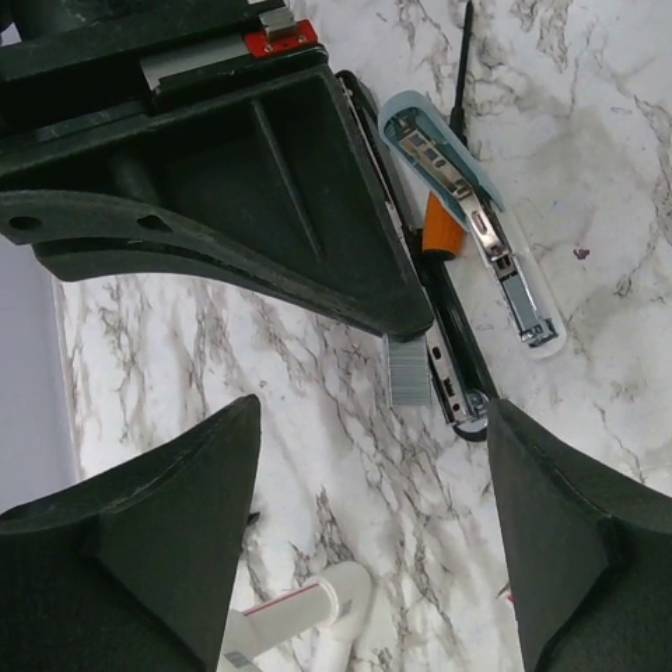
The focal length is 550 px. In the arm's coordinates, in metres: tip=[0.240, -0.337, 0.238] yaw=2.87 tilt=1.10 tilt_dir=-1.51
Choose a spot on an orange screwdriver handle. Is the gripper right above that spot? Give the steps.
Orange screwdriver handle: pixel (441, 241)
Going straight down, the gripper lands at: (400, 412)
Error right in the image: about -0.076 m (measured in the arm's xy plane; from this camera angle, the point appears right of the landing spot)
Error up in the image: about 0.111 m
Image right, in the arm's axes = (cos(yaw), sin(yaw)) = (cos(2.87), sin(2.87)) = (-0.963, 0.268)
Image up, in the arm's axes = (-sin(yaw), cos(yaw)) = (-0.268, -0.963)
Move = error right * image right + error up * image up = -0.076 * (-0.963, 0.268) + 0.111 * (-0.268, -0.963) = (0.043, -0.127) m
Goal = tip + move = (0.240, -0.337) + (0.043, -0.127) = (0.283, -0.464) m
Length of the move = sqrt(0.043^2 + (-0.127)^2) = 0.134 m
Lined up (within 0.02 m)? 0.134 >= 0.02, so no
